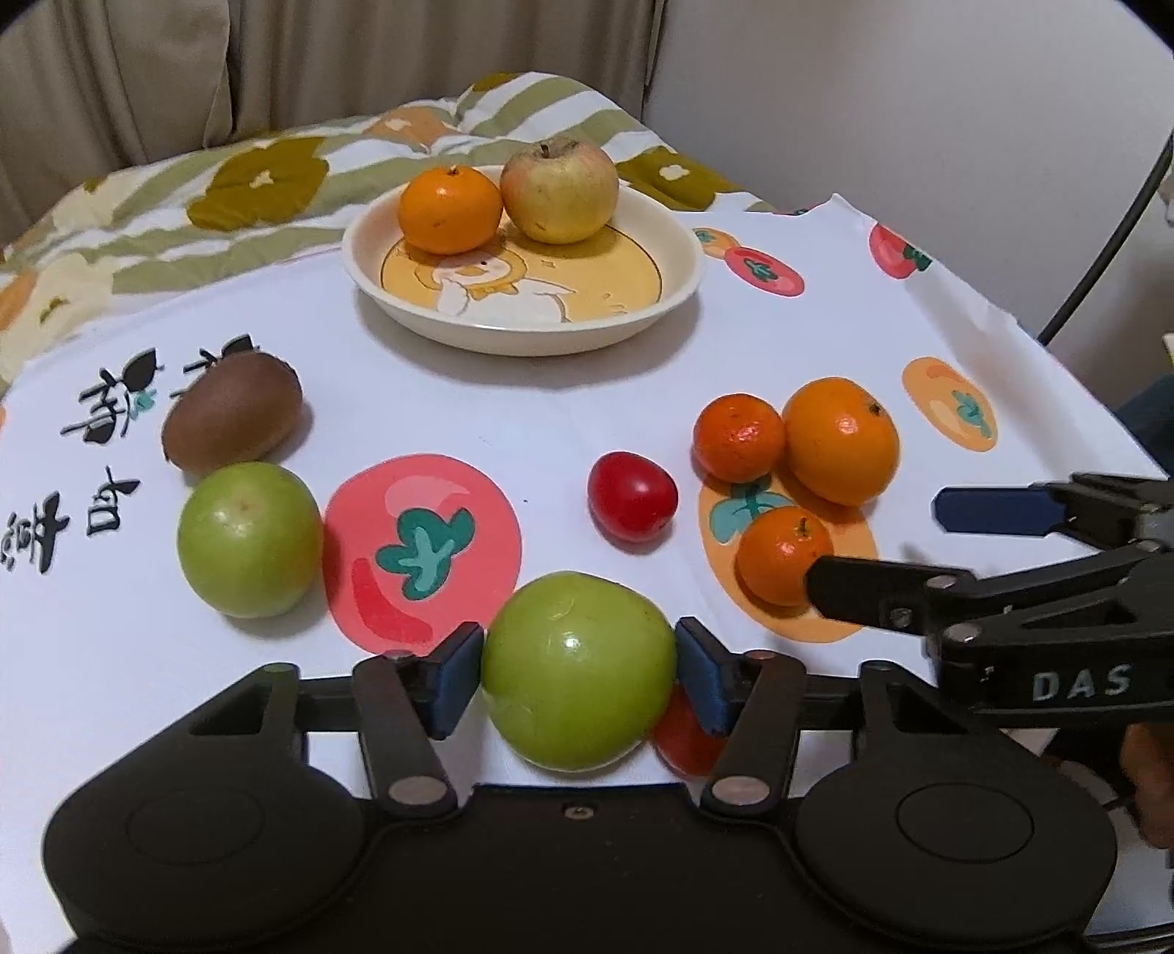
Who's farther from the camera here, the fruit-print cloth at (156, 230) or the cream plate at (515, 296)?
fruit-print cloth
Is the apple at (580, 657)'s width under 60 mm? (Y/N)
Y
